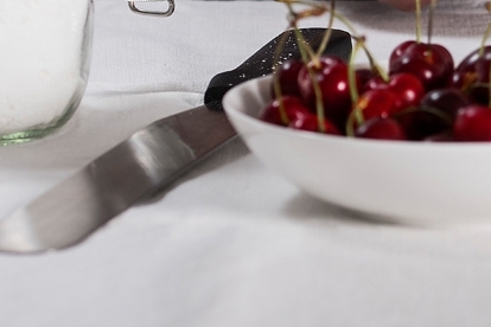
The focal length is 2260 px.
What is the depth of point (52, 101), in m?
0.906
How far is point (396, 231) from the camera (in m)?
0.808
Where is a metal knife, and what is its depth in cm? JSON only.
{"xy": [141, 162], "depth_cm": 86.2}
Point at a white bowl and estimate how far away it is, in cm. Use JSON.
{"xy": [474, 164], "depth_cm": 77.6}
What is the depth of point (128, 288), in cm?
76.8
